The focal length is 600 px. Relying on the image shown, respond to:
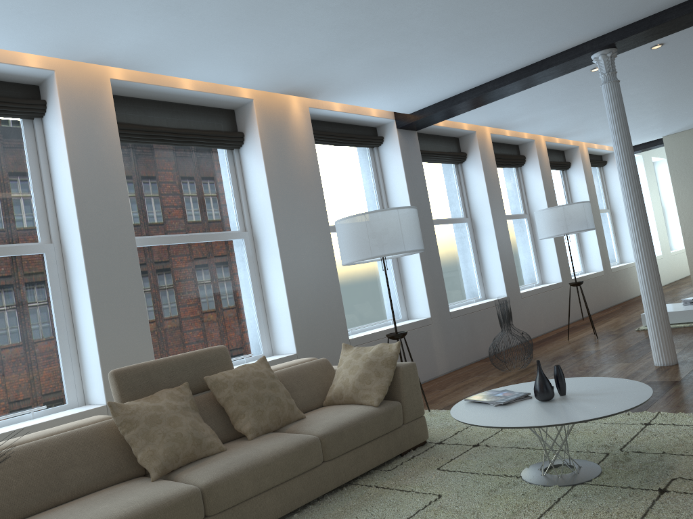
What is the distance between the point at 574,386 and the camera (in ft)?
11.0

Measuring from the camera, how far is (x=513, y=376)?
6.08 m

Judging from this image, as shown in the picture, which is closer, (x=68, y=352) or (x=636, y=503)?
(x=636, y=503)

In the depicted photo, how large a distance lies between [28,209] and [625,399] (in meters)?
3.96

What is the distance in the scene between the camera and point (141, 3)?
3.47 meters

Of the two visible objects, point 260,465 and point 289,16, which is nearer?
point 260,465

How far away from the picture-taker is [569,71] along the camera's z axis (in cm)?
591

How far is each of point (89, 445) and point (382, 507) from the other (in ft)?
5.04

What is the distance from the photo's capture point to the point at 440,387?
6151 mm

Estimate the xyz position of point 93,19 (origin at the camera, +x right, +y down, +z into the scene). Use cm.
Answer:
(-150, -142, 356)

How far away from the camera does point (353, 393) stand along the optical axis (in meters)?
3.99

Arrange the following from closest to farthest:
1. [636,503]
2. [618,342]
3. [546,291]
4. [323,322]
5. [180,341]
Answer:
[636,503], [180,341], [323,322], [618,342], [546,291]

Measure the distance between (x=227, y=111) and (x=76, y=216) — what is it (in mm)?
1953

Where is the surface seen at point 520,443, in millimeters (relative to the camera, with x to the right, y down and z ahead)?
(1091, 1154, 3756)

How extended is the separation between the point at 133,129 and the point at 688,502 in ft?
14.3

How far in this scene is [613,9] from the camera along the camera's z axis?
4.81 m

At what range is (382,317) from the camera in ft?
22.1

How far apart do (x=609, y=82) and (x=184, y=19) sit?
150 inches

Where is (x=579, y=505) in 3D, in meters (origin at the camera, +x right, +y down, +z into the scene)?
(1.06, 1.11, 2.72)

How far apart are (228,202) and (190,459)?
9.27 ft

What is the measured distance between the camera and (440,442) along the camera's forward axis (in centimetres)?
409

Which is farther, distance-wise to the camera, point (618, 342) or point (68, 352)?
point (618, 342)

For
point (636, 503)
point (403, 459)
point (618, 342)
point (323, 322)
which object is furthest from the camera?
point (618, 342)
